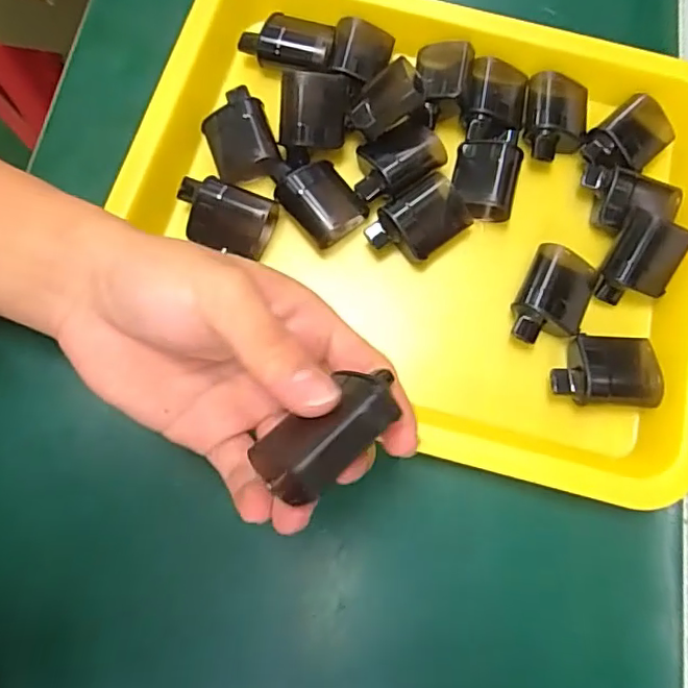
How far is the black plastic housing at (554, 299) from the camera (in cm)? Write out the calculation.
Edges: (569, 249), (526, 343)
Actual size: about 5.8 cm
Size in pixels = sqrt((569 - 526)^2 + (343 - 249)^2) = 103 px
Focal length: about 590 px
Distance from the camera = focal length * actual size / size in pixels = 590 * 5.8 / 103 = 33.2 cm
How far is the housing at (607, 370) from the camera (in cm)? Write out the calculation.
Edges: (549, 374), (664, 379)
Actual size: about 6.2 cm
Size in pixels = sqrt((664 - 549)^2 + (379 - 374)^2) = 115 px
Distance from the camera = focal length * actual size / size in pixels = 590 * 6.2 / 115 = 31.8 cm
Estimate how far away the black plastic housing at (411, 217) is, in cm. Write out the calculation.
Edges: (373, 248), (452, 185)
Actual size: about 5.8 cm
Size in pixels = sqrt((452 - 373)^2 + (248 - 185)^2) = 101 px
Distance from the camera = focal length * actual size / size in pixels = 590 * 5.8 / 101 = 33.9 cm
